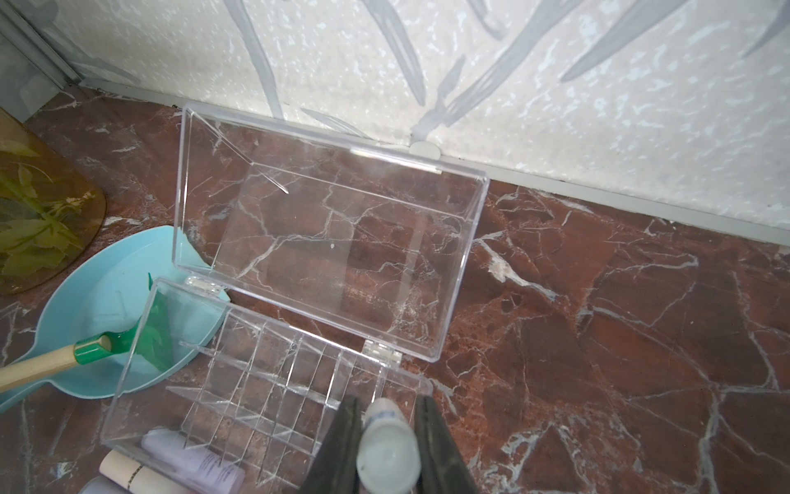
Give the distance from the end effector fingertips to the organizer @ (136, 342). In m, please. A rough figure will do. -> 0.26 metres in a straight line.
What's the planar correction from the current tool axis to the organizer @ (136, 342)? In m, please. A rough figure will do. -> Go 0.21 metres left and 0.08 metres down.
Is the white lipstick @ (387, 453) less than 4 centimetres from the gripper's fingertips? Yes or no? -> Yes
